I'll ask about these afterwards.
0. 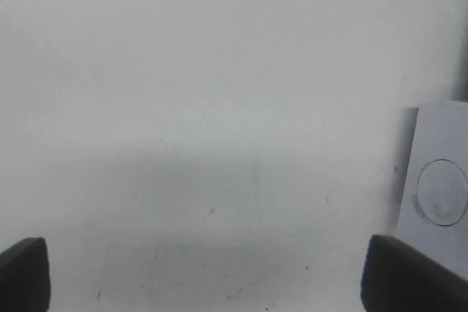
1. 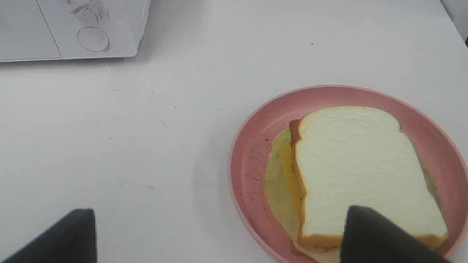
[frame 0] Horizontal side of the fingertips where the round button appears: right
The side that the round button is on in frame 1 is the left.
